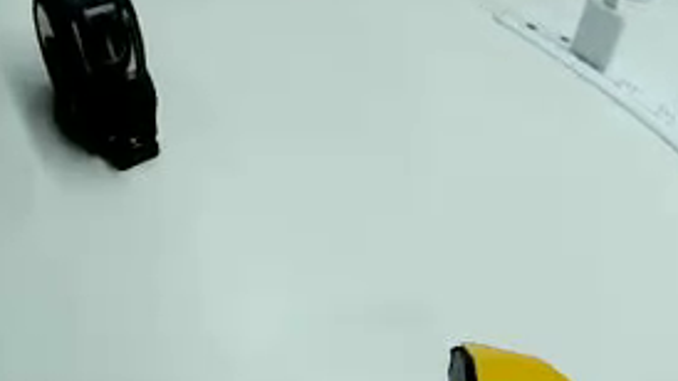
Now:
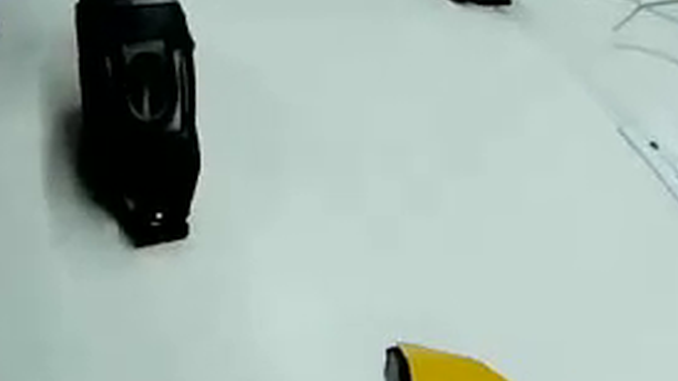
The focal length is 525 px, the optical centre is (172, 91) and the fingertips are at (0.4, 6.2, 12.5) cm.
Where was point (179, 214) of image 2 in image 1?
[150, 136]
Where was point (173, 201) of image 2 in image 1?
[143, 128]
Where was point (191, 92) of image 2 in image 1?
[140, 42]
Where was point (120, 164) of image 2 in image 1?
[96, 105]
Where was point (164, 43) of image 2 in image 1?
[114, 5]
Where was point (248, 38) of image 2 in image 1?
[159, 30]
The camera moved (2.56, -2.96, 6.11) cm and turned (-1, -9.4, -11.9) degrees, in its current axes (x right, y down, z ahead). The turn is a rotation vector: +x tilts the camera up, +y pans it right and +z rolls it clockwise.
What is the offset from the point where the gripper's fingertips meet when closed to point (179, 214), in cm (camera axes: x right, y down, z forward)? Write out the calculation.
In image 1: (150, 136)
Lens distortion: small
Corrected for the turn = (150, 136) rotated by (1, 9.4, 11.9) degrees = (228, 130)
Disparity in y = 130 - 214 = -84 px
Pixels from centre = 130 - 91 = 39 px
Depth = (focal length * move down - pixels from centre * move ahead) / disparity = (525 * (-2.96) - 39 * 6.11) / (-84) = (-1554 - 238.29) / (-84) = -1792.29 / (-84) = 21.3 cm
Right of the camera = (x - centre x) * depth / focal length = (179 - 172) * 21.3 / 525 = 0.3 cm
Down from the camera = (y - centre y) * depth / focal length = (214 - 91) * 21.3 / 525 = 5.0 cm
From the fingertips = (right, down, depth) - fingertips = (0.3, 5.0, 21.3) - (0.4, 6.2, 12.5) = (-0.1, -1.2, 8.8) cm
If I closed now, would that point be between the fingertips? no
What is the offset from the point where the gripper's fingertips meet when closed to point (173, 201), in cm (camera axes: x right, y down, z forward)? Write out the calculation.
In image 1: (143, 128)
Lens distortion: small
Corrected for the turn = (143, 128) rotated by (1, 9.4, 11.9) degrees = (223, 121)
Disparity in y = 121 - 201 = -80 px
Pixels from centre = 121 - 91 = 30 px
Depth = (focal length * move down - pixels from centre * move ahead) / disparity = (525 * (-2.96) - 30 * 6.11) / (-80) = (-1554 - 183.3) / (-80) = -1737.3 / (-80) = 21.7 cm
Right of the camera = (x - centre x) * depth / focal length = (173 - 172) * 21.7 / 525 = 0.0 cm
Down from the camera = (y - centre y) * depth / focal length = (201 - 91) * 21.7 / 525 = 4.5 cm
From the fingertips = (right, down, depth) - fingertips = (0.0, 4.5, 21.7) - (0.4, 6.2, 12.5) = (-0.4, -1.7, 9.2) cm
If I closed now, would that point be between the fingertips? no
